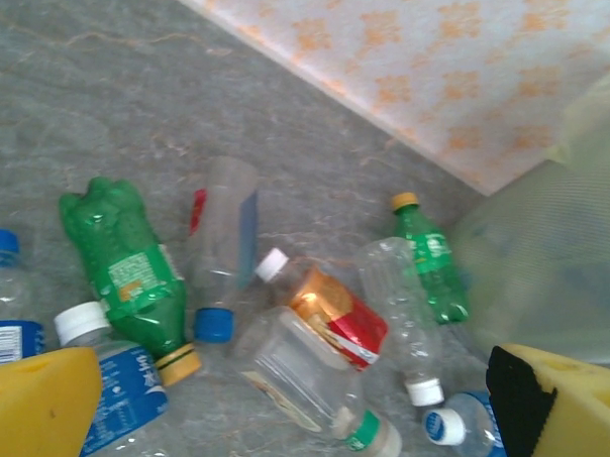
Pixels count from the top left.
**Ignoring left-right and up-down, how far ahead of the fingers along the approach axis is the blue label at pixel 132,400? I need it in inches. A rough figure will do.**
4 inches

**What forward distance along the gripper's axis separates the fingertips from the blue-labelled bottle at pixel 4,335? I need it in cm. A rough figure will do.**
11 centimeters

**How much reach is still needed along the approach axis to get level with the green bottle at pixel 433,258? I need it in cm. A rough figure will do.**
31 centimeters

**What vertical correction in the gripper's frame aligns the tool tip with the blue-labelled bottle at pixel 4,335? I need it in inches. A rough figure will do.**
down by 4 inches

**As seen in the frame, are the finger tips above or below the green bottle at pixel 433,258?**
below

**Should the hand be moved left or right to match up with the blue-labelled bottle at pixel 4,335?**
left

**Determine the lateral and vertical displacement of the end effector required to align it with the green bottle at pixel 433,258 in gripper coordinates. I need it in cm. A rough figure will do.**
right by 16 centimeters; down by 16 centimeters

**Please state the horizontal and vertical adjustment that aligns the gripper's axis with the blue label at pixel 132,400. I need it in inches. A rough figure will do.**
left by 4 inches; down by 5 inches

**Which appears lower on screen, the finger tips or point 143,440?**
point 143,440

